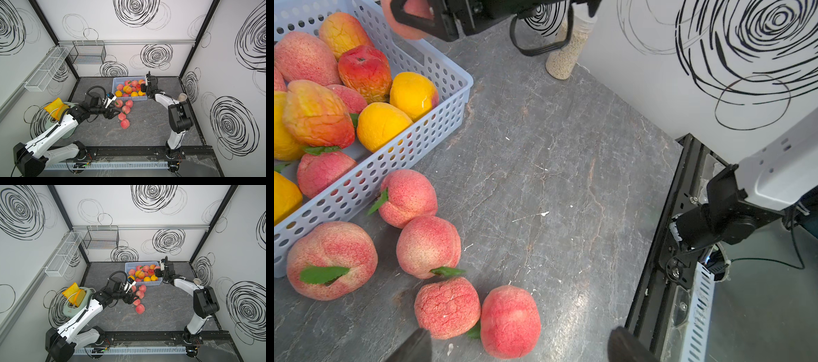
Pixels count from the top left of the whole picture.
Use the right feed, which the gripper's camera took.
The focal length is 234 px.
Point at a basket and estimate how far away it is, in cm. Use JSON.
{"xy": [411, 142], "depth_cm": 31.2}
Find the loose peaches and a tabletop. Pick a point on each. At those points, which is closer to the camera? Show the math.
Loose peaches: at (427, 246), depth ≈ 24.7 cm
Tabletop: at (549, 157), depth ≈ 44.5 cm
Compare the depths: 24.7 < 44.5
Closer: loose peaches
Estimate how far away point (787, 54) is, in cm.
44.8
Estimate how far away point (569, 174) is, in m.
0.441
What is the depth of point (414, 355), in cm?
8.0
